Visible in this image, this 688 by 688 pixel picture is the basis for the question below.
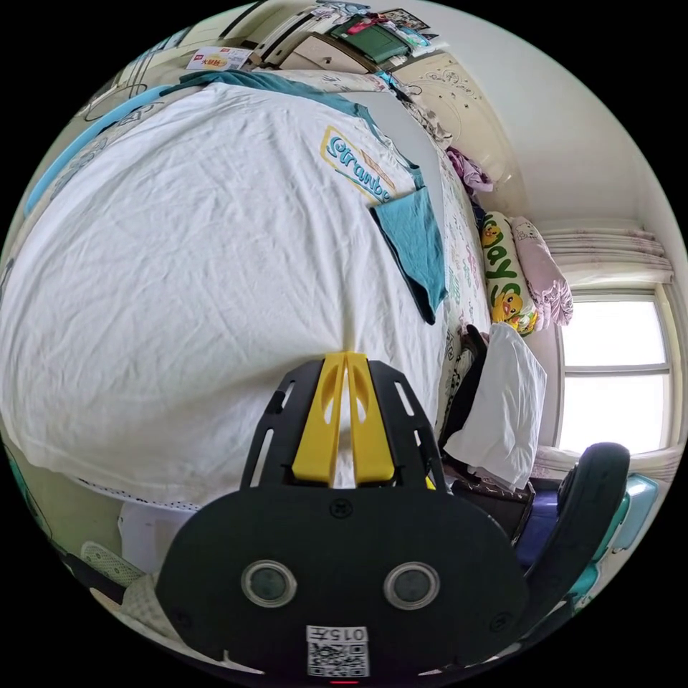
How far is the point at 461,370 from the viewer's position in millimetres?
489

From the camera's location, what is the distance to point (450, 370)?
0.46m

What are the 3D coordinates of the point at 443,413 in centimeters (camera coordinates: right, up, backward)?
(22.6, -14.3, -42.3)

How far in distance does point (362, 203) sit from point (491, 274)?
51.26 inches

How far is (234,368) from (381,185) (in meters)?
0.34

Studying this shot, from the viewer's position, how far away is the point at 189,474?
0.309ft

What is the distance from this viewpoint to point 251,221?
128 millimetres

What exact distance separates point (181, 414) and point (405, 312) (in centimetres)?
27.6

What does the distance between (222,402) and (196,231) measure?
11.9cm

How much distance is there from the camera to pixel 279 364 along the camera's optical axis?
0.15m

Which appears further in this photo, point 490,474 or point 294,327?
point 490,474

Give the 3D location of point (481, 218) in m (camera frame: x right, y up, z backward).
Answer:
(1.107, 1.084, -1.206)

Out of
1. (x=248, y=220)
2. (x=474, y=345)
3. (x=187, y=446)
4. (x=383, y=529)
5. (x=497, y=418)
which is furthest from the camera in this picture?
(x=474, y=345)

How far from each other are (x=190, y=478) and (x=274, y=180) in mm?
249

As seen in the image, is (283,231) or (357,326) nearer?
(283,231)

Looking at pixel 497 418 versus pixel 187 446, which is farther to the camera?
pixel 497 418

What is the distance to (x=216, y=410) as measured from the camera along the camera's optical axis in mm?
113

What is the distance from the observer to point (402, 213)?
28.8cm

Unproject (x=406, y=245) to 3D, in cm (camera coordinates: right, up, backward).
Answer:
(9.8, 17.0, -28.9)

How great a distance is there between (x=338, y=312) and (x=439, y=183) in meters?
0.80

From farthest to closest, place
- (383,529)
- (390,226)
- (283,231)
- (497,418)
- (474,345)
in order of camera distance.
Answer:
(474,345)
(497,418)
(390,226)
(283,231)
(383,529)

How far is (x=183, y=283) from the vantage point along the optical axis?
99 mm

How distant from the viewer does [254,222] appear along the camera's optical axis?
0.13 m
